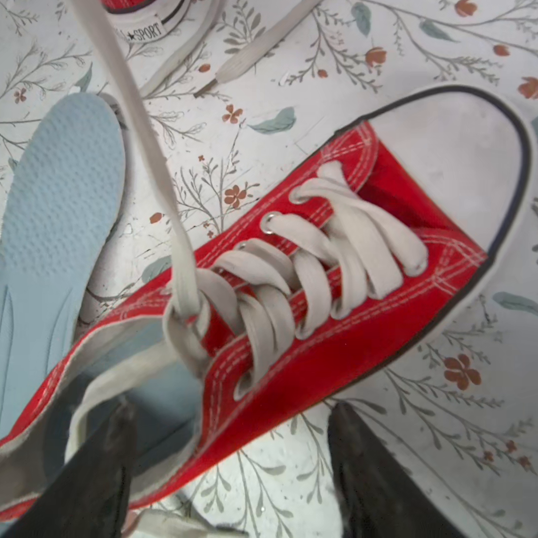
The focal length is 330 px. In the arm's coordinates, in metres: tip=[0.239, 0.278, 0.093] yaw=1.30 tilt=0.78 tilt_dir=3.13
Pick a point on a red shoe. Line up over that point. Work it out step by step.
Red shoe: at (353, 261)
Spot straight below the gripper: (248, 410)
Offset right in the image ≈ 0.039 m
Offset up in the image ≈ 0.047 m
Image right, in the arm's axes = (cos(yaw), sin(yaw)) = (cos(1.30), sin(1.30)) = (0.267, 0.964)
Image up, in the arm's axes = (-sin(yaw), cos(yaw)) = (-0.964, 0.267)
Move = offset right × image right + offset up × image up = 0.039 × (0.267, 0.964) + 0.047 × (-0.964, 0.267) = (-0.035, 0.050) m
Goal = tip + move = (0.239, 0.278) + (-0.035, 0.050) = (0.204, 0.328) m
Distance to move = √((-0.035)² + 0.050²) = 0.061 m
Lined up before moving (within 0.02 m)? 0.061 ≥ 0.02, so no
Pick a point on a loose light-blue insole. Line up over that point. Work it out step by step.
Loose light-blue insole: at (53, 230)
Spot straight below the gripper: (248, 410)
Offset right in the image ≈ -0.132 m
Offset up in the image ≈ 0.081 m
Image right, in the arm's axes = (cos(yaw), sin(yaw)) = (cos(1.30), sin(1.30)) = (0.267, 0.964)
Image up, in the arm's axes = (-sin(yaw), cos(yaw)) = (-0.964, 0.267)
Move = offset right × image right + offset up × image up = -0.132 × (0.267, 0.964) + 0.081 × (-0.964, 0.267) = (-0.113, -0.106) m
Goal = tip + move = (0.239, 0.278) + (-0.113, -0.106) = (0.126, 0.172) m
Distance to move = √((-0.113)² + (-0.106)²) = 0.155 m
Lined up before moving (within 0.02 m)? 0.155 ≥ 0.02, so no
